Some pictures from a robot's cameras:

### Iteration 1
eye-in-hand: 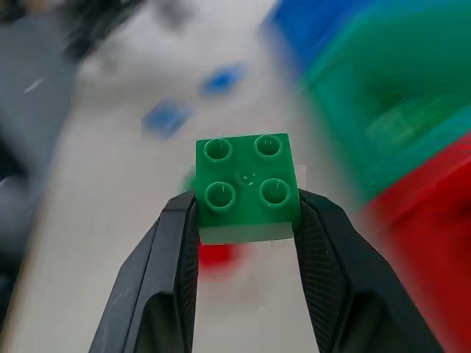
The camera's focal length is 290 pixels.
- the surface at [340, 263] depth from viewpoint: 6.2 cm
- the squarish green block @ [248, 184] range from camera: 9.3 cm

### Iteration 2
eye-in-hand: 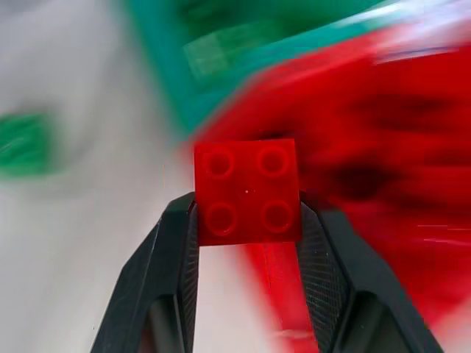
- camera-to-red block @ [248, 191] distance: 8.6 cm

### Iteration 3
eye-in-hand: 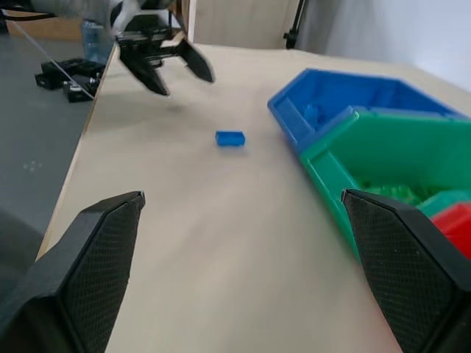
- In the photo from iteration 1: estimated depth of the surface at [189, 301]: 6.9 cm
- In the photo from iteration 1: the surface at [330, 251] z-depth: 6.5 cm
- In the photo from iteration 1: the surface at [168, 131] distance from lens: 25.9 cm
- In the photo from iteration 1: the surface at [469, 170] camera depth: 11.5 cm
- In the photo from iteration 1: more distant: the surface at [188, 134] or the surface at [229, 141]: The surface at [188, 134]
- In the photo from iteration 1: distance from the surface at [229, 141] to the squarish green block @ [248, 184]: 1.7 cm
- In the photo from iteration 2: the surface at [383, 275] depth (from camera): 5.8 cm
